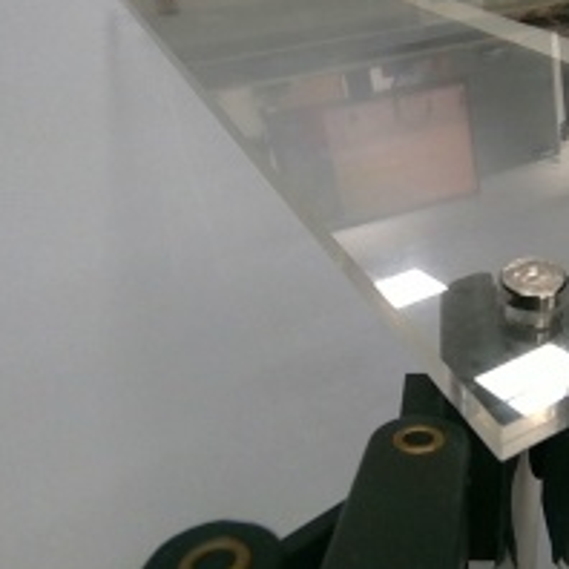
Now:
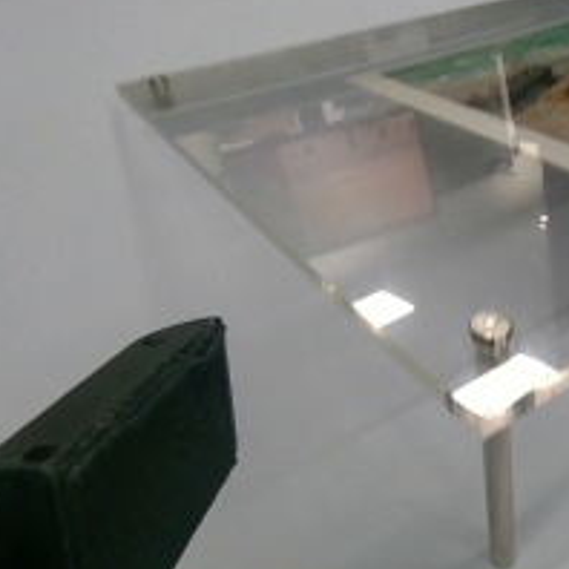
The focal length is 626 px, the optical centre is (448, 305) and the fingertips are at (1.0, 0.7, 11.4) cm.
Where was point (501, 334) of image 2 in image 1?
[547, 291]
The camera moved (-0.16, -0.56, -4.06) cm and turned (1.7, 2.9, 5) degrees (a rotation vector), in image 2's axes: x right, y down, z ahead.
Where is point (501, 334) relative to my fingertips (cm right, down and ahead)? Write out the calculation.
In image 1: (547, 291)
Lens distortion: small
Corrected for the turn = (547, 291) rotated by (-1.7, -2.9, -5) degrees = (514, 302)
Parallax in y = 302 - 334 = -32 px
Pixels from centre = 302 - 305 = -3 px
Depth = (focal length * move down - pixels from centre * move ahead) / parallax = (626 * (-0.56) - (-3) * (-4.06)) / (-32) = (-350.56 - 12.18) / (-32) = -362.74 / (-32) = 11.3 cm
Right of the camera = (x - centre x) * depth / focal length = (501 - 448) * 11.3 / 626 = 1.0 cm
Down from the camera = (y - centre y) * depth / focal length = (334 - 305) * 11.3 / 626 = 0.5 cm
Offset = (right, down, depth) - fingertips = (1.0, 0.5, 11.3) - (1.0, 0.7, 11.4) = (0.0, -0.2, -0.1) cm
If I closed now, would that point be between the fingertips? yes
